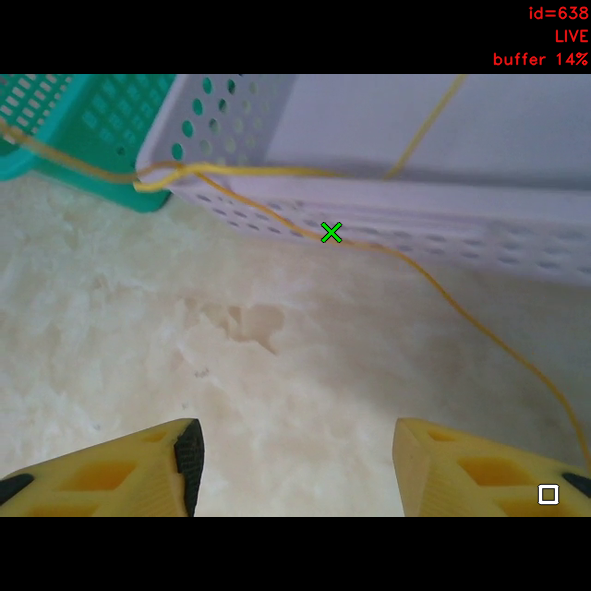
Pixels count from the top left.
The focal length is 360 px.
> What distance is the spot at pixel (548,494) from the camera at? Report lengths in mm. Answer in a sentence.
The estimated depth of the spot at pixel (548,494) from the camera is 58 mm.
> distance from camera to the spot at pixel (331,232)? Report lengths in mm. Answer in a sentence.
The z-distance from the camera to the spot at pixel (331,232) is 184 mm.
